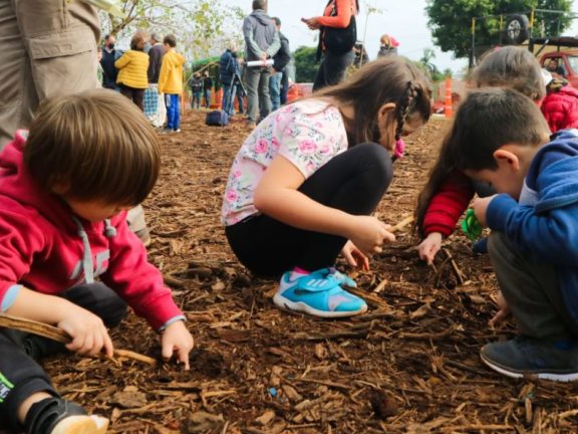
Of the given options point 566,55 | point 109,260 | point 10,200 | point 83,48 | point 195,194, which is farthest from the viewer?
point 566,55

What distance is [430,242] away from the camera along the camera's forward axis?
2.35m

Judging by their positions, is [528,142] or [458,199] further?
[458,199]

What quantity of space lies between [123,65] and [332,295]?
7.88 meters

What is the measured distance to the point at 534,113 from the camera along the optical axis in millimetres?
1880

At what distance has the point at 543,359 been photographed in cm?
170

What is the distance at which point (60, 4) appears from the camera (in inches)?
105

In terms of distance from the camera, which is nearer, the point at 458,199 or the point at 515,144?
the point at 515,144

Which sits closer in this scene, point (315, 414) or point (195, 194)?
point (315, 414)

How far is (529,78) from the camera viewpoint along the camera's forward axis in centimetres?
272

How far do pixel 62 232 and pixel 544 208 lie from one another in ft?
3.99

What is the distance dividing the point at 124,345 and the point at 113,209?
551 millimetres

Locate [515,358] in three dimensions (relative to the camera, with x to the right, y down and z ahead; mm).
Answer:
(653, 407, 1721)

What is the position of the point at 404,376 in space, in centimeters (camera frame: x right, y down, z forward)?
(34, 46, 174)

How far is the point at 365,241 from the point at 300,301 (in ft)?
1.28

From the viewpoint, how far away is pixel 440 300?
232 centimetres

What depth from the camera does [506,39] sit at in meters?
21.2

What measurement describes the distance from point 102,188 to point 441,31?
48966 millimetres

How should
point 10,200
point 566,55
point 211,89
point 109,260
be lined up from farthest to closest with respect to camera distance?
point 211,89
point 566,55
point 109,260
point 10,200

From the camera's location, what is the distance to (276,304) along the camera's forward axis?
7.33 feet

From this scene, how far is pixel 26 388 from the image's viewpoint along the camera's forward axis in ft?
4.24

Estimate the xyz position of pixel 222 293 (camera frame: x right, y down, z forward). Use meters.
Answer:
(-0.26, 0.30, 2.37)

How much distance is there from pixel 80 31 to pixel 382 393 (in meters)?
2.10
